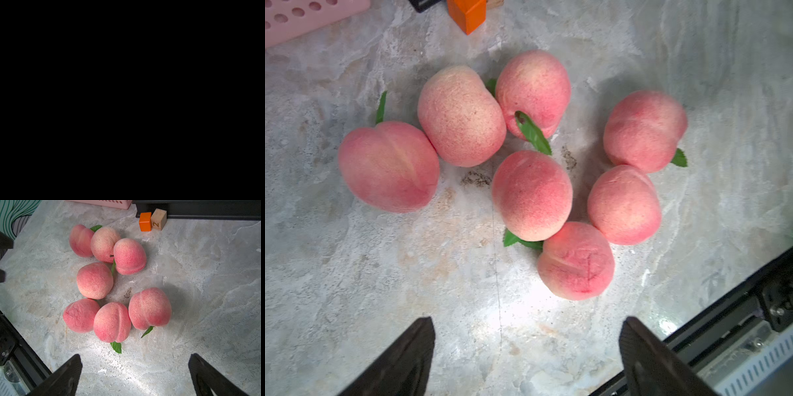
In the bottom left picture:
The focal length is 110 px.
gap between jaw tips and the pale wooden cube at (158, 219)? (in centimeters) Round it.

~29 cm

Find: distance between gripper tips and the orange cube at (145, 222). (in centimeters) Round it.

~30 cm

